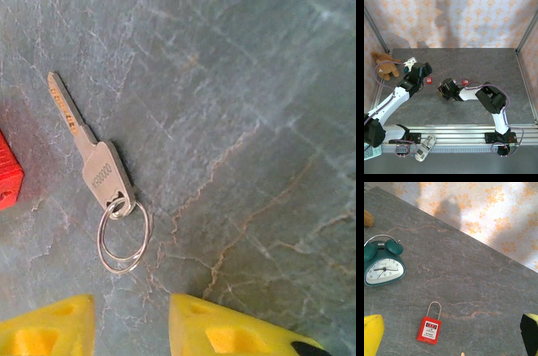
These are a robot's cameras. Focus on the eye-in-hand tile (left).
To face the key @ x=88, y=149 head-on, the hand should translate 0.01 meters left and 0.04 meters up.
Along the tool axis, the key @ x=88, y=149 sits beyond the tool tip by 0.03 meters.
